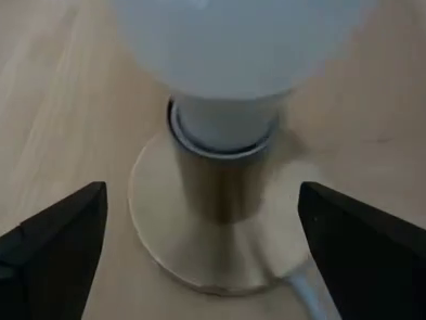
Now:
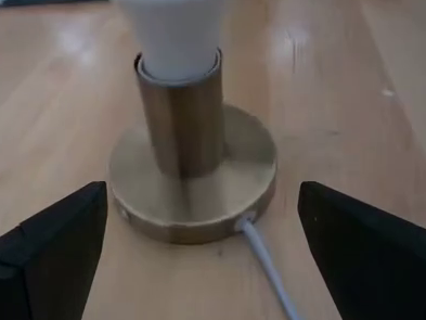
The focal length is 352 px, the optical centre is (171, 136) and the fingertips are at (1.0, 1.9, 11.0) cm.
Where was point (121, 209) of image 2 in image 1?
[152, 259]
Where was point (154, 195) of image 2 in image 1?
[186, 244]
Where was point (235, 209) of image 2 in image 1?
[282, 268]
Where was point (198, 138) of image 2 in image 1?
[244, 196]
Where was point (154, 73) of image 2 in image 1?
[192, 133]
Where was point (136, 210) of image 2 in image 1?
[167, 265]
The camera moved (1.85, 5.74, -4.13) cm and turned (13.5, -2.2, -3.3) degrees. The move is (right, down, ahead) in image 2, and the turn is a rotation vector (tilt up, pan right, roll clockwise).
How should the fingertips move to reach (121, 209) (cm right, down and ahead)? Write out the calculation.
In image 1: (152, 259)
Lens distortion: small
Corrected for the turn = (152, 259) rotated by (-13.5, 2.2, 3.3) degrees = (154, 361)
Disparity in y = 361 − 209 = 152 px
Pixels from centre = 361 − 136 = 225 px
Depth = (focal length × move down − pixels from centre × move ahead) ÷ disparity = (352 × 5.74 − 225 × (-4.13)) ÷ 152 = (2020.48 − (-929.25)) ÷ 152 = 2949.73 ÷ 152 = 19.4 cm
Right of the camera = (x − centre x) × depth ÷ focal length = (121 − 171) × 19.4 ÷ 352 = -2.8 cm
Down from the camera = (y − centre y) × depth ÷ focal length = (209 − 136) × 19.4 ÷ 352 = 4.0 cm
From the fingertips = (right, down, depth) − fingertips = (-2.8, 4.0, 19.4) − (1.0, 1.9, 11.0) = (-3.8, 2.1, 8.4) cm
Between the fingers? no
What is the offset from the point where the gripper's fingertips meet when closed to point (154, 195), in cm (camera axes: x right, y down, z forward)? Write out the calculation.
In image 1: (186, 244)
Lens distortion: small
Corrected for the turn = (186, 244) rotated by (-13.5, 2.2, 3.3) degrees = (193, 345)
Disparity in y = 345 − 195 = 150 px
Pixels from centre = 345 − 136 = 209 px
Depth = (focal length × move down − pixels from centre × move ahead) ÷ disparity = (352 × 5.74 − 209 × (-4.13)) ÷ 150 = (2020.48 − (-863.17)) ÷ 150 = 2883.65 ÷ 150 = 19.2 cm
Right of the camera = (x − centre x) × depth ÷ focal length = (154 − 171) × 19.2 ÷ 352 = -0.9 cm
Down from the camera = (y − centre y) × depth ÷ focal length = (195 − 136) × 19.2 ÷ 352 = 3.2 cm
From the fingertips = (right, down, depth) − fingertips = (-0.9, 3.2, 19.2) − (1.0, 1.9, 11.0) = (-1.9, 1.3, 8.2) cm
Between the fingers? no
